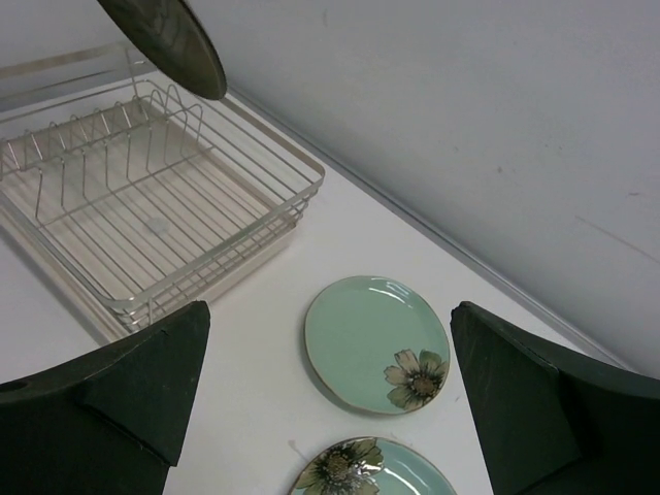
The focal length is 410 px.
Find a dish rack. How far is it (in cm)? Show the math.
Pixel: (145, 191)
Edge pixels: (37, 63), (239, 278)
Span in pixels = sqrt((239 - 37)**2 + (278 - 63)**2) = 295 px
Real span ~ 40.4 cm
Distance from the camera = focal length * real span / span in pixels = 410 * 40.4 / 295 = 56.1 cm
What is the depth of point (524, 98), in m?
0.565
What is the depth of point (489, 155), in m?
0.635
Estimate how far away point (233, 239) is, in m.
0.448
